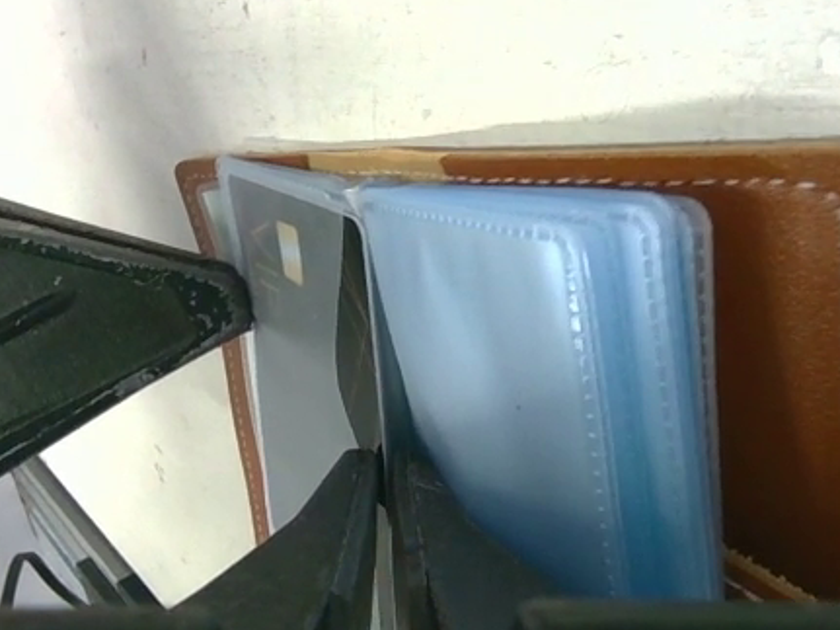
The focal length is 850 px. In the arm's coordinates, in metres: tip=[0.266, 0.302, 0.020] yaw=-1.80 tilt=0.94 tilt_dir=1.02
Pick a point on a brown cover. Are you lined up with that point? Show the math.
Brown cover: at (798, 199)
Going straight down, the gripper lands at: (433, 440)
Gap right in the image ~ 0.056 m
Gap up in the image ~ 0.068 m
Image right, in the arm's axes = (cos(yaw), sin(yaw)) = (cos(-1.80), sin(-1.80)) = (-0.227, -0.974)
Image up, in the arm's axes = (-sin(yaw), cos(yaw)) = (0.974, -0.227)
Move = gap right * image right + gap up * image up = 0.056 * (-0.227, -0.974) + 0.068 * (0.974, -0.227) = (0.054, -0.070) m
New position = tip + move = (0.266, 0.302) + (0.054, -0.070) = (0.320, 0.232) m
Distance to move = sqrt(0.054**2 + (-0.070)**2) = 0.088 m
Lined up (within 0.02 m)? 0.088 >= 0.02, so no
